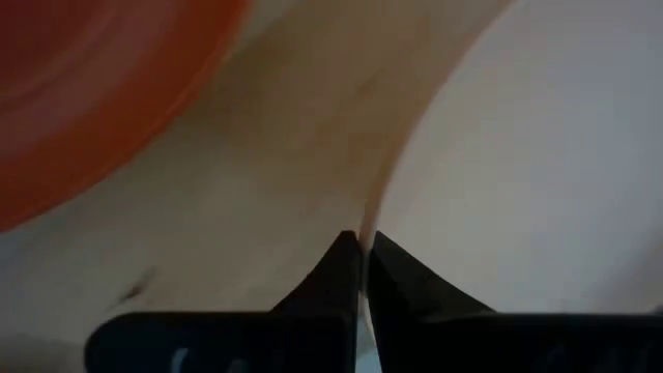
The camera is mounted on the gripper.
Q: Please determine how far apart the surface at (448, 30) and the surface at (156, 88) are. [centimetres] Reply in plain English.
A: roughly 14.7 cm
Q: Compared with the surface at (224, 185), is the surface at (156, 88) farther from the camera? Return a boolean.
A: False
Q: Would the surface at (448, 30) be farther from the viewpoint than the surface at (608, 111)? Return a boolean.
A: True
Q: Please tell me the depth of the surface at (18, 257) as seen from the camera. [centimetres] Reply in plain English.
A: About 12.0 cm.
Q: I'm trying to figure out how much farther back the surface at (51, 55) is than the surface at (432, 305). Any idea, in centimetres? Reply in plain English.
A: Around 2.9 cm, I think.
Q: What is the Euclidean distance between the surface at (432, 305) and the surface at (224, 185), in centimetres? Reply in plain English.
A: roughly 11.7 cm
Q: What distance separates the surface at (18, 257) from the surface at (51, 55), in centimetres? Reply in plain English.
A: Somewhere around 7.7 cm.
